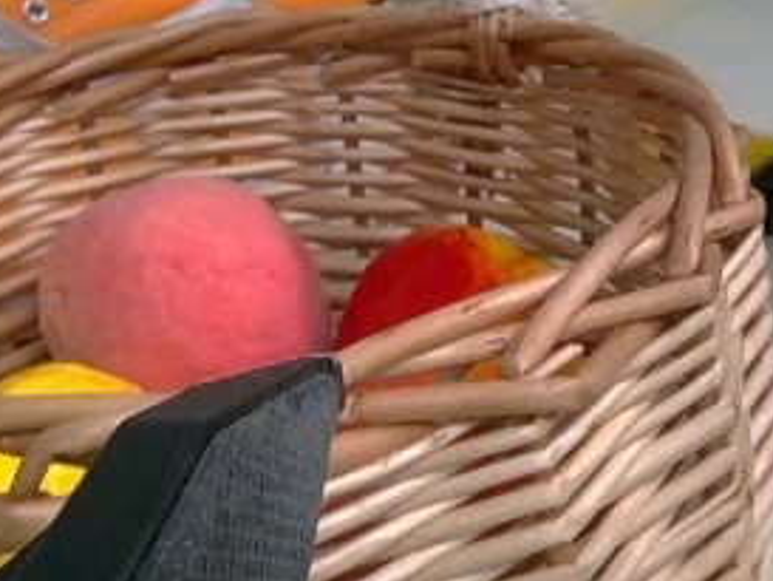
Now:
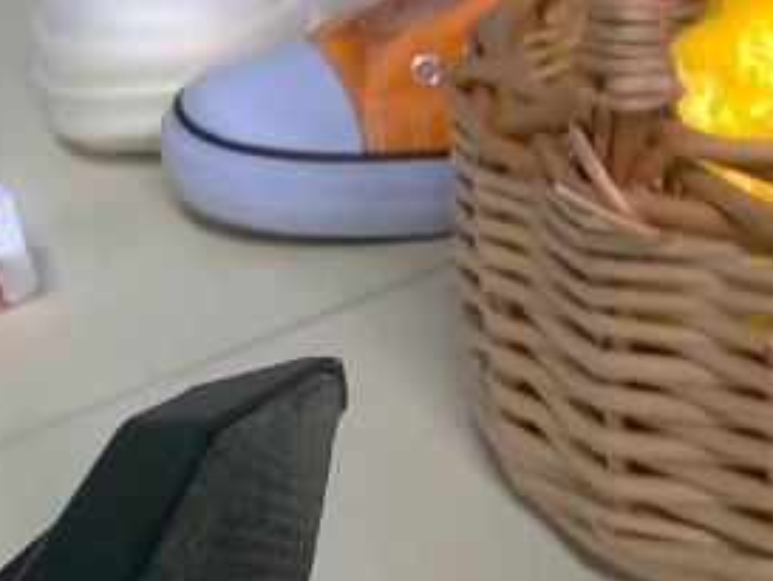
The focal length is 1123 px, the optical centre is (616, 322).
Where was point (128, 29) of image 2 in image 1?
out of view
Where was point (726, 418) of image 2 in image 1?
out of view
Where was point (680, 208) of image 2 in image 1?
out of view
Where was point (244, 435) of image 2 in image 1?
on the gripper
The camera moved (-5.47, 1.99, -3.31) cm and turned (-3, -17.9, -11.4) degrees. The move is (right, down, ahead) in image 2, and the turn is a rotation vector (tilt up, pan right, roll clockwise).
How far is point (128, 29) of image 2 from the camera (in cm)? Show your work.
In image 1: out of view, so can't triangulate
Estimated depth ≈ 36.7 cm
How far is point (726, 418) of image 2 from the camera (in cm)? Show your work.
In image 1: out of view, so can't triangulate
Estimated depth ≈ 19.5 cm
